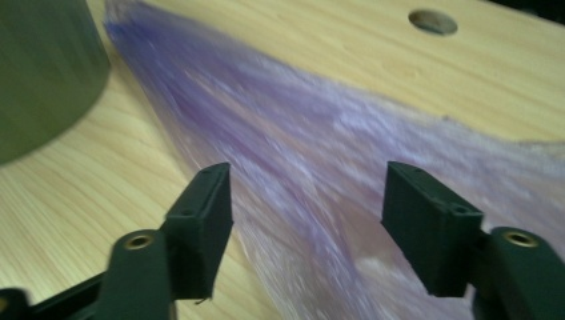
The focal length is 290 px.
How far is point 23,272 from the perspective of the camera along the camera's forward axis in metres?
0.14

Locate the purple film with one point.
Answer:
(313, 152)

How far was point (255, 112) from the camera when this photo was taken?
204mm

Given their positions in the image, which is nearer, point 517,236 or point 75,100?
point 517,236

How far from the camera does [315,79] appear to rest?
229 mm

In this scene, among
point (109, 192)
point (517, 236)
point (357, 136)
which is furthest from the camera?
point (357, 136)

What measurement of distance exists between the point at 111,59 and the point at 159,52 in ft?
0.13

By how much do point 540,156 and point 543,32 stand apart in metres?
0.18

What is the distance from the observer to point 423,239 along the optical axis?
7.6cm

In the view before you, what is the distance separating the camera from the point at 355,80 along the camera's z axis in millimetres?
233

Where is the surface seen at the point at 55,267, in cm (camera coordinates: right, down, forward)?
(-11.0, 5.2, 14.0)

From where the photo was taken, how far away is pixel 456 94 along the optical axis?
0.23 m

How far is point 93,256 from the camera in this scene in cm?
14.3

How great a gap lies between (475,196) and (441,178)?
21mm

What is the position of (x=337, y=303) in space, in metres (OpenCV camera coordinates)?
(0.026, 0.068, 0.137)

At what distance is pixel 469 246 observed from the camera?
0.07 meters

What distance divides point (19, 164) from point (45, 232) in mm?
54

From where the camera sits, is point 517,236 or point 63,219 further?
point 63,219
